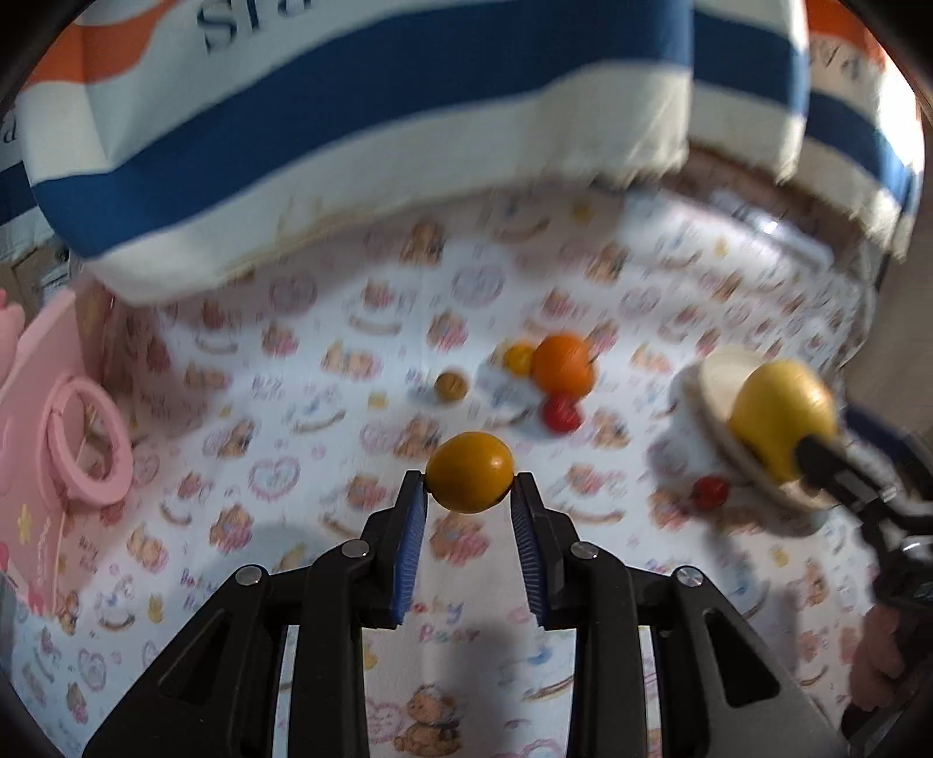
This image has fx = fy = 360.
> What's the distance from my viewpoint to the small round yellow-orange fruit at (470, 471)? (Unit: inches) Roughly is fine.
4 inches
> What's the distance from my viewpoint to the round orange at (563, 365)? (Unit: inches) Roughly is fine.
9 inches
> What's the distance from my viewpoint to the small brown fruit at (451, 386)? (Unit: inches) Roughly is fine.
10 inches
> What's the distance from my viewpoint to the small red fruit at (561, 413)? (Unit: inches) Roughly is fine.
9 inches
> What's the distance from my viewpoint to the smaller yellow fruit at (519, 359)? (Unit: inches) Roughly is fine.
10 inches
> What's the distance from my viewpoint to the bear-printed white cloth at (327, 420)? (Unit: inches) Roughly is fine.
9 inches
